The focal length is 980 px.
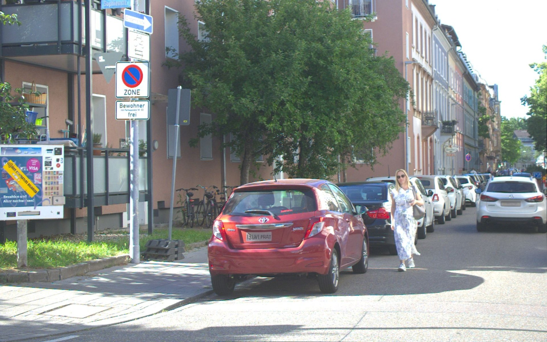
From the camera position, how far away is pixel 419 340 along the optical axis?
29.5 ft

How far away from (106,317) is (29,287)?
7.67 feet

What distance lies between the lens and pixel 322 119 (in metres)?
25.4

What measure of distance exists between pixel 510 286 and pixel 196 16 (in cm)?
1772

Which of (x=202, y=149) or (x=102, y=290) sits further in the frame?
(x=202, y=149)

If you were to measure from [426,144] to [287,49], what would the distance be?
112 feet

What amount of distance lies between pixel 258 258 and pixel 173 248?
421cm

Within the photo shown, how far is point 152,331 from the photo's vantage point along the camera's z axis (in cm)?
1010

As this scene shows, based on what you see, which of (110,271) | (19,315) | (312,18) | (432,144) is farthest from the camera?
(432,144)

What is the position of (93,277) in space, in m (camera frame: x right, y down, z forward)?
(-2.58, 1.58, 14.19)

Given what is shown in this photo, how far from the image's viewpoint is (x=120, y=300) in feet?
40.3

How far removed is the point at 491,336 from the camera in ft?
30.2

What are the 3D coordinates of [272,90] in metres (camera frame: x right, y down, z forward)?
(0.02, -1.96, 25.10)

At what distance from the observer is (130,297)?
12.5 meters

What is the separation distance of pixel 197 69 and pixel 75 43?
888 centimetres

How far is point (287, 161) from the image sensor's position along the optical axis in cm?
3547

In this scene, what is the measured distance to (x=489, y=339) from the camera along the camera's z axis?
350 inches

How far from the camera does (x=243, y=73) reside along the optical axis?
82.7ft

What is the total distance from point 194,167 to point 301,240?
53.6 feet

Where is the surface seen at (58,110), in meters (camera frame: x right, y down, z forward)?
(-4.49, -1.20, 20.55)

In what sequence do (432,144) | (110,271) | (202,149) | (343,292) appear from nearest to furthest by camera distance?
(343,292) → (110,271) → (202,149) → (432,144)

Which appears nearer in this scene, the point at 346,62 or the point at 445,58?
the point at 346,62

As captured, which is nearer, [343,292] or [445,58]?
[343,292]
